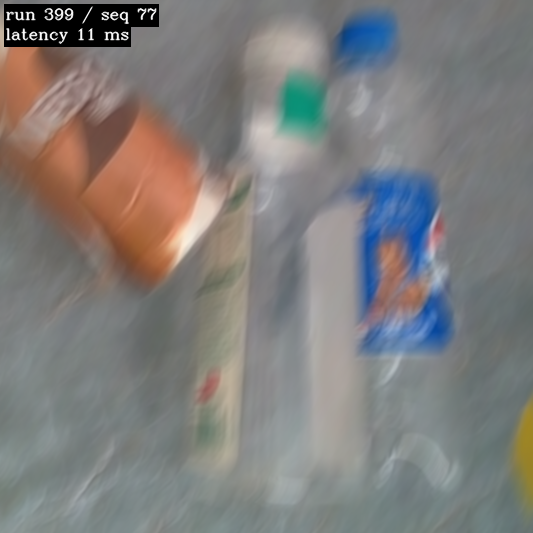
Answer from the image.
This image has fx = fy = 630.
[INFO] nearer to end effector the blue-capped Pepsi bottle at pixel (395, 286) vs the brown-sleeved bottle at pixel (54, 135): The brown-sleeved bottle
